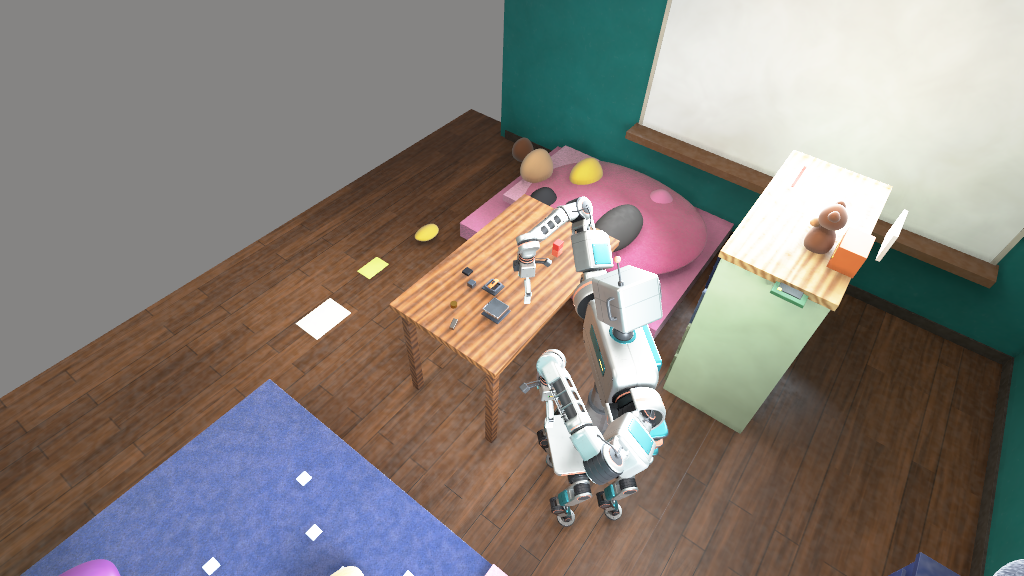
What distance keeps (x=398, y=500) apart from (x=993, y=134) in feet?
12.15

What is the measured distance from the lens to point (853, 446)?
330.5 cm

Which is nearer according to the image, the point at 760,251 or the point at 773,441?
the point at 760,251

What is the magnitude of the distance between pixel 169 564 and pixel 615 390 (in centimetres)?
192.4

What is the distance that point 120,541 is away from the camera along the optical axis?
2272mm

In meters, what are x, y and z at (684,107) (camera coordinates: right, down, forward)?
(1.277, -1.336, 4.074)

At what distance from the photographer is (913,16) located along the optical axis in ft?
9.76

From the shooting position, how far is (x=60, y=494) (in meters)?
2.93

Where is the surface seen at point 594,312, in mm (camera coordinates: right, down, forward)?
(316, 94, 2110)

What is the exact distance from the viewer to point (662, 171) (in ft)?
14.85

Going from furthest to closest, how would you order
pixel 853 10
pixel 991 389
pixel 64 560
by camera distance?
pixel 991 389, pixel 853 10, pixel 64 560

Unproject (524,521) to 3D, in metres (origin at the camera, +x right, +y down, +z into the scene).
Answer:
(0.067, 1.243, 2.930)

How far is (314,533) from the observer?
2.32 metres

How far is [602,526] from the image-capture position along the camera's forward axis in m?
2.93

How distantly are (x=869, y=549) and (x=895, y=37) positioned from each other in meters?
2.80

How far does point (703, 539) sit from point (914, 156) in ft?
8.57

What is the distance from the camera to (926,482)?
3.17 metres

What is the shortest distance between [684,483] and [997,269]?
238.8 centimetres

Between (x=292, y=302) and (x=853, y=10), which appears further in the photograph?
(x=292, y=302)

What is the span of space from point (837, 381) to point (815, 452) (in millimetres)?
605

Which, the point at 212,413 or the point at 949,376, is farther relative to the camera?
the point at 949,376

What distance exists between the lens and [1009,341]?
3657 millimetres

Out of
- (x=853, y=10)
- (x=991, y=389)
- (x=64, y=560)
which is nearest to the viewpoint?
(x=64, y=560)
